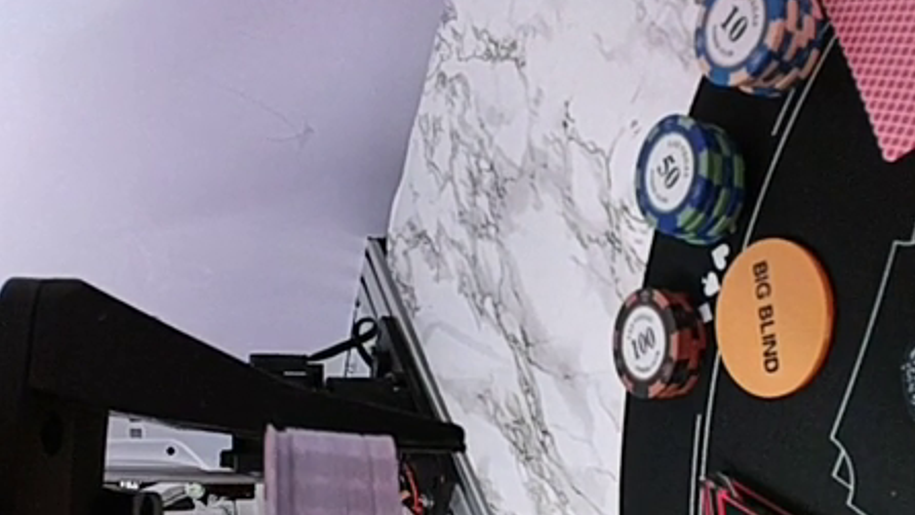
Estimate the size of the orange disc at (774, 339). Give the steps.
True size ~ 4.8 cm
Endpoints: (774, 239), (774, 397)
Apparent size = 397 - 239 = 158 px
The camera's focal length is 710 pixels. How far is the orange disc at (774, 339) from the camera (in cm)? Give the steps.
Depth = focal length * true size / apparent size = 710 * 4.8 / 158 = 21.6 cm
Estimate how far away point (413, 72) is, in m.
0.624
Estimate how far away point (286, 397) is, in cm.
11.7
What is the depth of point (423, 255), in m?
0.539
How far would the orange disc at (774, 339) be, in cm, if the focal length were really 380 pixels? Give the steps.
Depth = focal length * true size / apparent size = 380 * 4.8 / 158 = 11.5 cm
